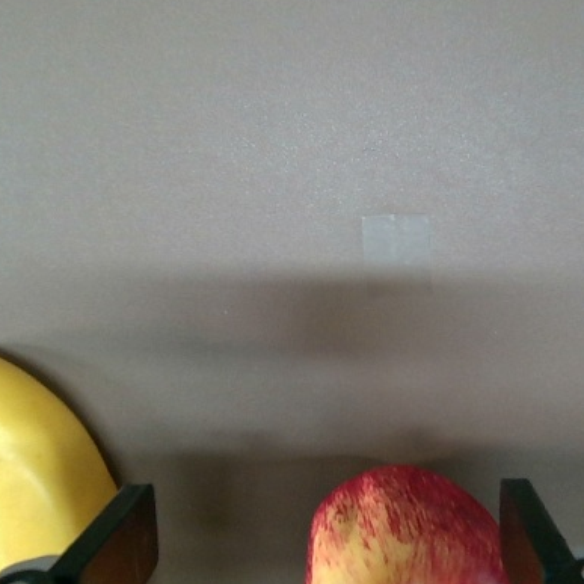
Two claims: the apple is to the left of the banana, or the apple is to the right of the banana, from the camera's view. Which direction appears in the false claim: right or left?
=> Left
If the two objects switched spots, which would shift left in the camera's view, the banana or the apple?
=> The apple
